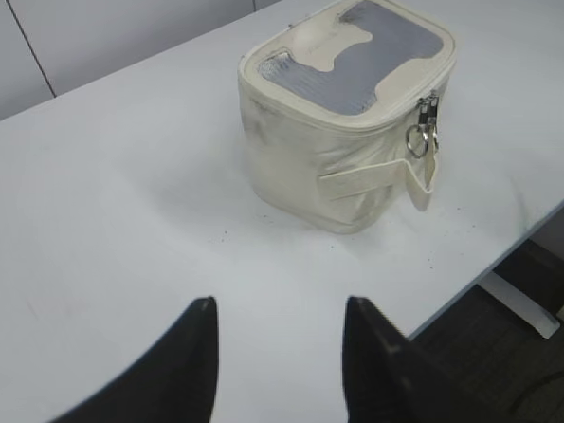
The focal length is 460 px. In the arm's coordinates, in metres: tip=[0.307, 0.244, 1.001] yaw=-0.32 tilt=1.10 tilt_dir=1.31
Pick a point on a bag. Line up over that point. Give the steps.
Bag: pixel (317, 164)
Going straight down, the gripper lands: below the image
Gap right in the image ≈ 0.021 m
Gap up in the image ≈ 0.237 m
Image right, in the arm's axes = (cos(yaw), sin(yaw)) = (cos(-0.32), sin(-0.32)) = (0.949, -0.315)
Image up, in the arm's axes = (-sin(yaw), cos(yaw)) = (0.315, 0.949)
Move = gap right * image right + gap up * image up = 0.021 * (0.949, -0.315) + 0.237 * (0.315, 0.949) = (0.095, 0.218) m
Goal = tip + move = (0.307, 0.244) + (0.095, 0.218) = (0.402, 0.462) m
Length of the move = sqrt(0.095^2 + 0.218^2) = 0.238 m
Lined up to begin with (within 0.02 m)? 0.238 >= 0.02, so no
